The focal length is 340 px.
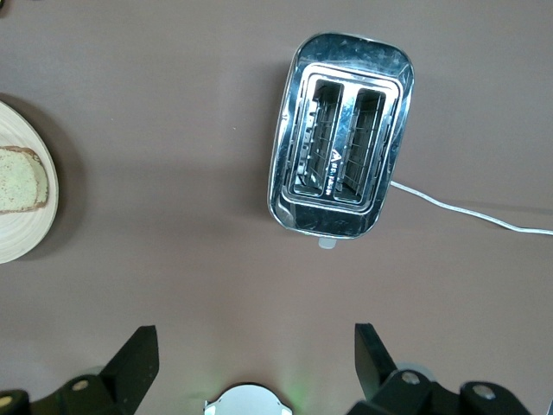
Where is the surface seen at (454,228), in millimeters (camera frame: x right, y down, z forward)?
(336, 38, 635)

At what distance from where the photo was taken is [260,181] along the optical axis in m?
0.606

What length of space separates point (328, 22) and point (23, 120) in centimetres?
51.7

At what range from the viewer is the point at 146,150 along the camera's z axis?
0.587 m

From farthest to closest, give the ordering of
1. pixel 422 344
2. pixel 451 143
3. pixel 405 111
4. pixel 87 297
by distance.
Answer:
1. pixel 422 344
2. pixel 87 297
3. pixel 451 143
4. pixel 405 111

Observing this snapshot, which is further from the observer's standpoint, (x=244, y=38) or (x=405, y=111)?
(x=244, y=38)

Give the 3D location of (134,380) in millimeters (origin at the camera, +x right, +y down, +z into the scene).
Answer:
(-54, 65, 125)

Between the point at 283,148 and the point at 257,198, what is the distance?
210mm

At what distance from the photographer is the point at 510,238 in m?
0.643

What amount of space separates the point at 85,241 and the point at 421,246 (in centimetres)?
64.0

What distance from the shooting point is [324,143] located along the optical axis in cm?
45.9

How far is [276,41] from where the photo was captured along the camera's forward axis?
0.548 meters

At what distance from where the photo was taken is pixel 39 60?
0.547 meters

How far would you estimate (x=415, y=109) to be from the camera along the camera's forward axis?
1.902 ft

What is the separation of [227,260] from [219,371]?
254 mm

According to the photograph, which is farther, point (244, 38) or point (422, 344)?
point (422, 344)

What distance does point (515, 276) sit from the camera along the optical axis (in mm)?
664

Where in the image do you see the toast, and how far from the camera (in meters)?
[20, 179], 0.553 meters
